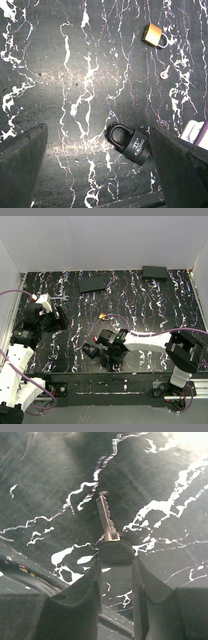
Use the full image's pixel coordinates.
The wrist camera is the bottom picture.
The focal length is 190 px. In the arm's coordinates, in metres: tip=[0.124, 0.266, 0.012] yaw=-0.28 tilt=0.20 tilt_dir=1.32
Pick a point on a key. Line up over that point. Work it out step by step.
Key: at (110, 534)
Where the gripper would land: (111, 560)
Gap right in the image ≈ 0.001 m
Gap up in the image ≈ 0.029 m
Image right, in the arm's axes = (cos(yaw), sin(yaw)) = (cos(-0.28), sin(-0.28)) = (0.961, -0.276)
Image up, in the arm's axes = (-sin(yaw), cos(yaw)) = (0.276, 0.961)
Move = gap right × image right + gap up × image up = 0.001 × (0.961, -0.276) + 0.029 × (0.276, 0.961) = (0.009, 0.028) m
New position = tip + move = (0.124, 0.266) + (0.009, 0.028) = (0.133, 0.294) m
Length of the move = √(0.009² + 0.028²) = 0.029 m
Lined up before moving (within 0.02 m)? 0.029 ≥ 0.02, so no
